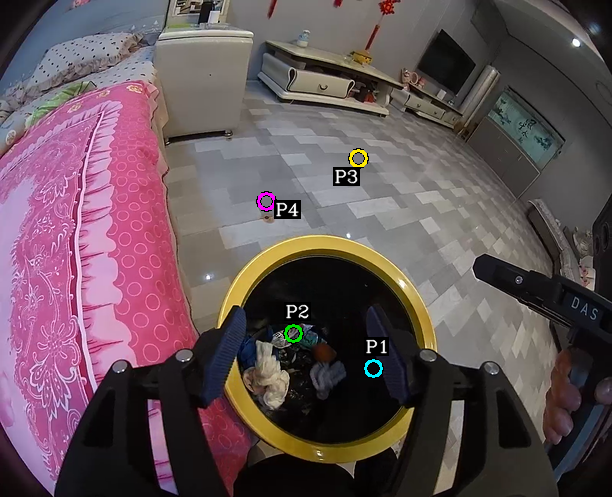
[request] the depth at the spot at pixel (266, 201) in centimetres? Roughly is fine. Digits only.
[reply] 95
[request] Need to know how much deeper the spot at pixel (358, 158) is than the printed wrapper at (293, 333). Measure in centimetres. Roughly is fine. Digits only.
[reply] 99
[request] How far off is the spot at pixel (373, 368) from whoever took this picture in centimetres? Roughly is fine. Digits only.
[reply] 35
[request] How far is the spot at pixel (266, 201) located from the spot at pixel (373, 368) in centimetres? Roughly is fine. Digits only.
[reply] 77
